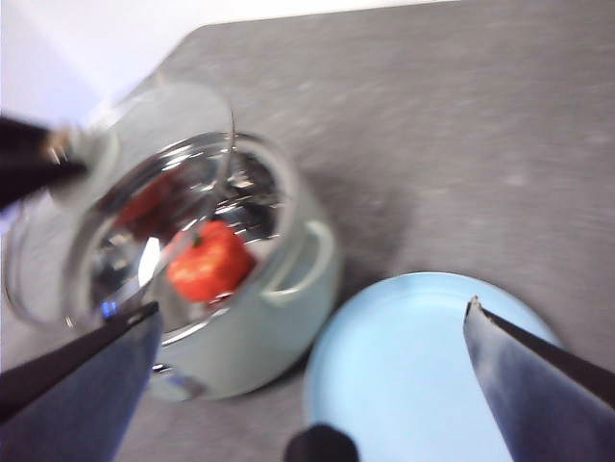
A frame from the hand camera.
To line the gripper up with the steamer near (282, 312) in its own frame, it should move 25 mm left and 111 mm down.
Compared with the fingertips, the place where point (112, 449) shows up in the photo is lower.
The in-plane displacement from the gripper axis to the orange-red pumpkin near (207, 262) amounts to 95 mm left and 92 mm down.
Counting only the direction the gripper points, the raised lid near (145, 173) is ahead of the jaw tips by 316 mm.
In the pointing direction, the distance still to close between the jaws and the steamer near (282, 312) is 178 mm.
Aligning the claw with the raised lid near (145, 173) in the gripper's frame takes 171 mm left and 34 mm down.
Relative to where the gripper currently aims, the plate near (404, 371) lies 76 mm right and 173 mm down.
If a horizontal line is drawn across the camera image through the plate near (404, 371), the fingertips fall above it.
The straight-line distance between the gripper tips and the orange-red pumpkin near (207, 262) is 265 mm.
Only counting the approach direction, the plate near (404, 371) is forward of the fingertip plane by 185 mm.
